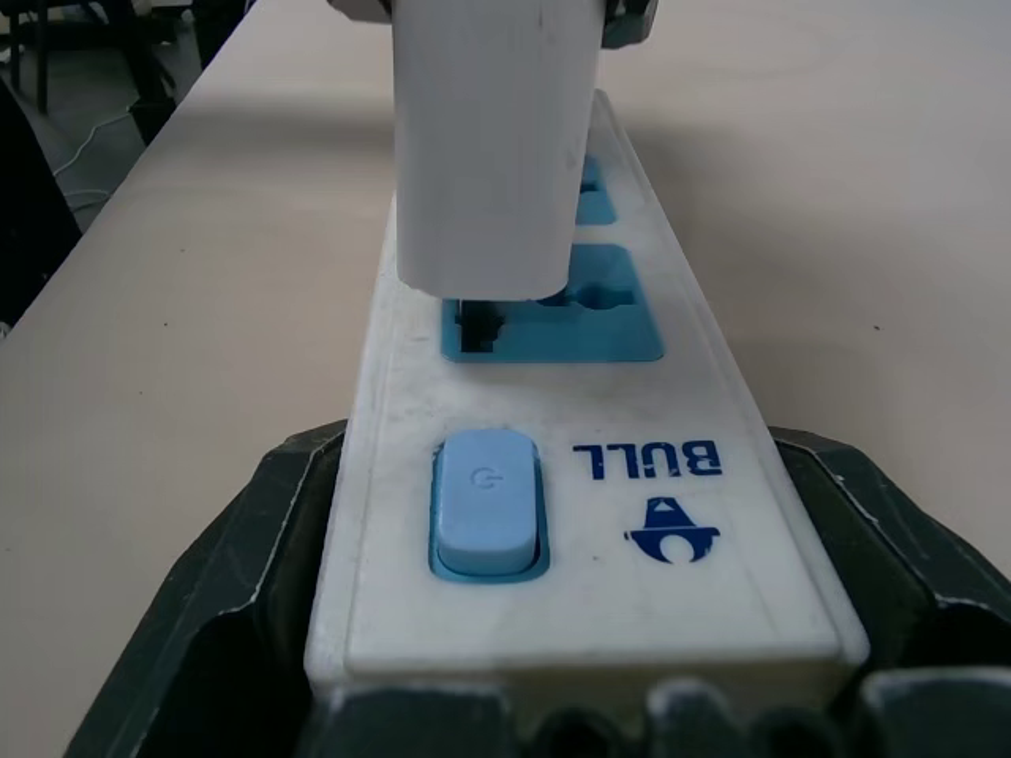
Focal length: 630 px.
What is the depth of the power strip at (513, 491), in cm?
7.5
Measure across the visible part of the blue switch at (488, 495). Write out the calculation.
True size ≈ 1.7 cm
Endpoints: (488, 430), (488, 581)
Size in the image = 581 - 430 = 151 px
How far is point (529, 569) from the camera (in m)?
0.06
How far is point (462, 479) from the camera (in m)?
0.07
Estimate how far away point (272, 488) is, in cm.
7.0
